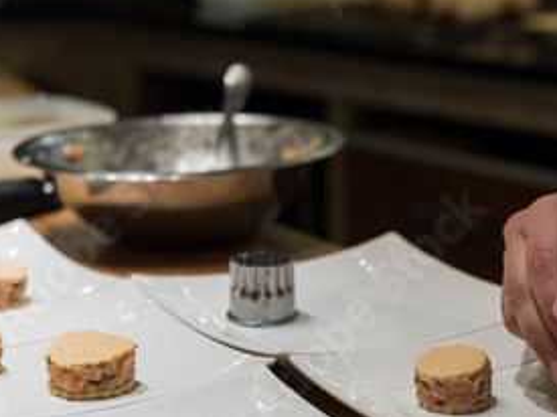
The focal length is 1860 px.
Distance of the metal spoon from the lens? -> It's about 1.46 m away.
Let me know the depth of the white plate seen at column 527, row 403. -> It's roughly 1.08 m from the lens.
